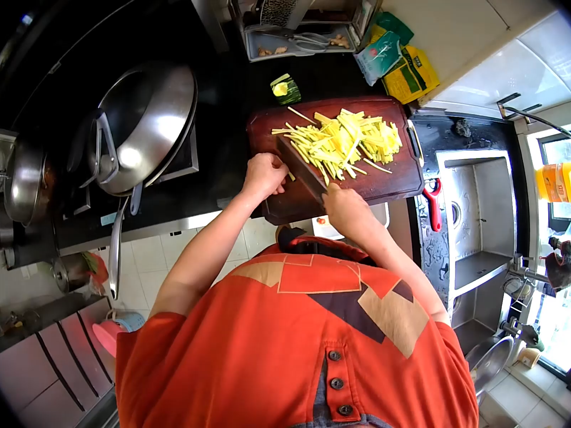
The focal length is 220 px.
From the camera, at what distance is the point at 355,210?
0.331 metres

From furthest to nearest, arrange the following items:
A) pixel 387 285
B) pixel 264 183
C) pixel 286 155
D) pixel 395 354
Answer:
pixel 286 155 → pixel 264 183 → pixel 387 285 → pixel 395 354

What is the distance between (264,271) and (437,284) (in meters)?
0.525

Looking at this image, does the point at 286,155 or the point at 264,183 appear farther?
the point at 286,155

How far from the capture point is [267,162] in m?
0.405

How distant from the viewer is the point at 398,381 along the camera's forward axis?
0.144m

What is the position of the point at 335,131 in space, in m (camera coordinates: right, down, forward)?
(0.105, -0.178, 0.439)

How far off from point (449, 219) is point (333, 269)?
73.6cm

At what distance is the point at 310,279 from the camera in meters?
0.247

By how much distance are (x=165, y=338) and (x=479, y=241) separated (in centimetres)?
109.0

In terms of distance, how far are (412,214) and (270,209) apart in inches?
14.27

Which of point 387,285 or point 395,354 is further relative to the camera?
point 387,285

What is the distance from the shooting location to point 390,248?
12.19 inches

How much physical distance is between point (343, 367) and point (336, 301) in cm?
7.9

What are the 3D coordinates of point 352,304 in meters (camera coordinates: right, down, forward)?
(0.076, 0.103, 0.226)

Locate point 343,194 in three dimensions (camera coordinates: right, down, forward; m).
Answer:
(0.093, -0.032, 0.348)

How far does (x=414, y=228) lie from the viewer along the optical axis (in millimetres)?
504

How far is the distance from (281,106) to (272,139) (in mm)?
87

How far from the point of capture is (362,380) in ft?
0.502

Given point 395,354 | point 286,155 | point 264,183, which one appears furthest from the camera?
point 286,155

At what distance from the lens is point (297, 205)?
0.464 meters

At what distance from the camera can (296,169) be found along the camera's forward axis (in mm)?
470

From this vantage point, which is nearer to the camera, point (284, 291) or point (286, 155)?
point (284, 291)
